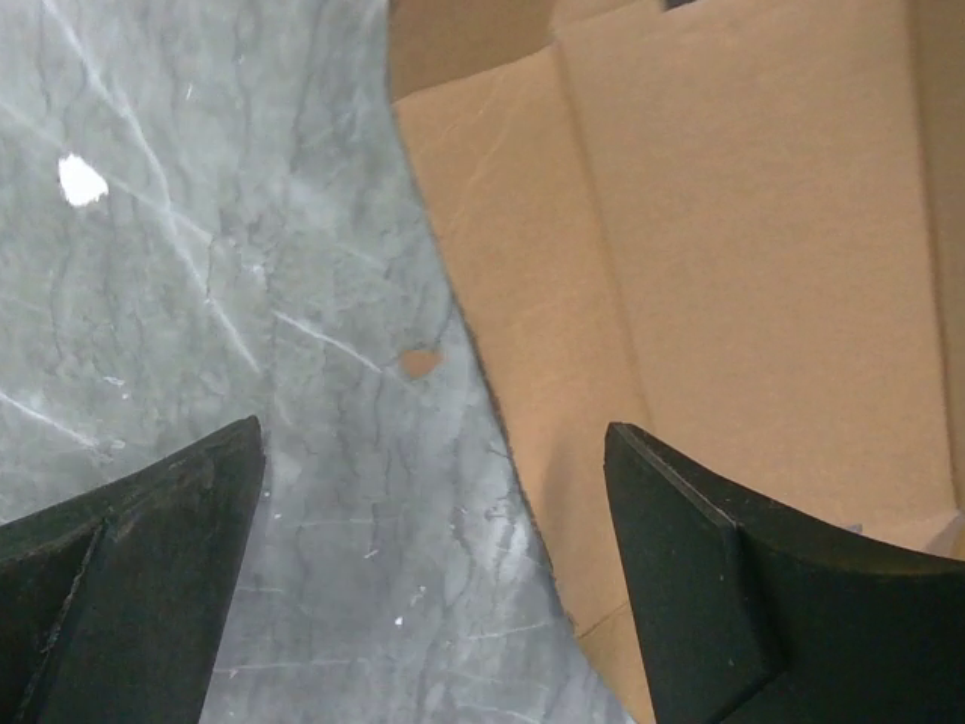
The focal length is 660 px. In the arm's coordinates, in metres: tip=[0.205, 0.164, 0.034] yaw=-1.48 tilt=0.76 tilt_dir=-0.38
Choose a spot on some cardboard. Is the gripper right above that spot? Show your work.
Cardboard: at (754, 187)
Going straight down, the gripper lands at: (392, 405)
Error right in the image ≈ 0.101 m
Error up in the image ≈ 0.058 m
Image right, in the arm's axes = (cos(yaw), sin(yaw)) = (cos(-1.48), sin(-1.48)) = (0.091, -0.996)
Image up, in the arm's axes = (-sin(yaw), cos(yaw)) = (0.996, 0.091)
Move = error right × image right + error up × image up = 0.101 × (0.091, -0.996) + 0.058 × (0.996, 0.091) = (0.067, -0.095) m
New position = tip + move = (0.205, 0.164) + (0.067, -0.095) = (0.272, 0.069) m
Distance to move = √(0.067² + (-0.095)²) = 0.116 m
Lined up (within 0.02 m)? 0.116 ≥ 0.02, so no
